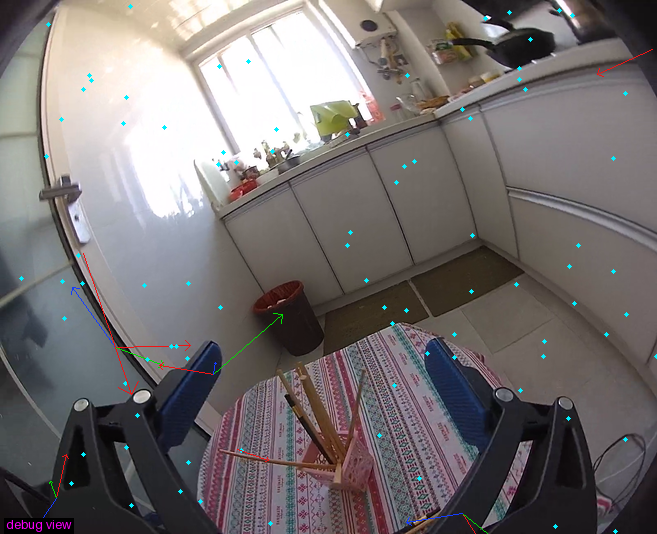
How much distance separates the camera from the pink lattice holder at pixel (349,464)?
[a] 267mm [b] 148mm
[a] 267mm
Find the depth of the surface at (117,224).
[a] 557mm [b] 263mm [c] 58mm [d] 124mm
[a] 557mm
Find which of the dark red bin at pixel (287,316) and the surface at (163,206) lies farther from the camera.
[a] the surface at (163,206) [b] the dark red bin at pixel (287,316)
[b] the dark red bin at pixel (287,316)
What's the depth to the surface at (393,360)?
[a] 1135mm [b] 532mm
[b] 532mm
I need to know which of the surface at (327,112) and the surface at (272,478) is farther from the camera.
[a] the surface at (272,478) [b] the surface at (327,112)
[b] the surface at (327,112)
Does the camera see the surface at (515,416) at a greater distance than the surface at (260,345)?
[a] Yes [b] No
[b] No
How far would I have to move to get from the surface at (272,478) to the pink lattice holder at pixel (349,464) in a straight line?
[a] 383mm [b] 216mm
[b] 216mm
